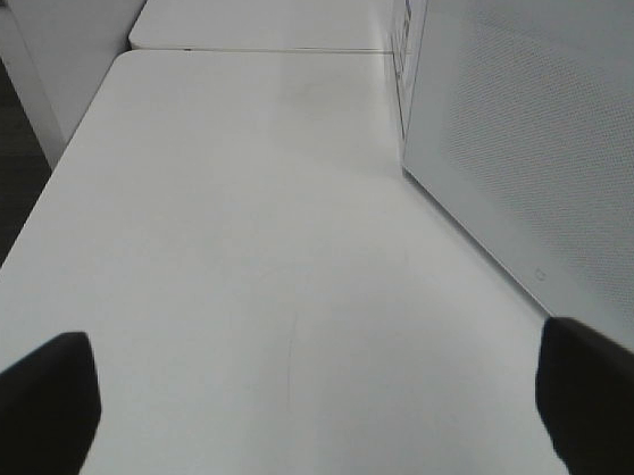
Estimate how far from the lens the spot at <235, 251> is. Answer in a sentence.
Answer: In this image, the depth of the spot at <235, 251> is roughly 481 millimetres.
What's the depth of the surface at <81, 50> in this frame? Answer in a sentence.
Answer: The estimated depth of the surface at <81, 50> from the camera is 596 millimetres.
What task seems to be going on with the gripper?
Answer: Unclear; perhaps reaching into an empty white enclosure
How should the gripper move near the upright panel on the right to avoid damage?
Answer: Slowly, without scraping the panel
Estimate the camera's range to the perforated white microwave wall at <552, 136>. Answer in a sentence.
Answer: Measured from the camera, the perforated white microwave wall at <552, 136> is 357 millimetres away.
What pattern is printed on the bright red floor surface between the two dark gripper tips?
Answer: The surface between the gripper tips is not red but plain white or pale grey, with no printed pattern.
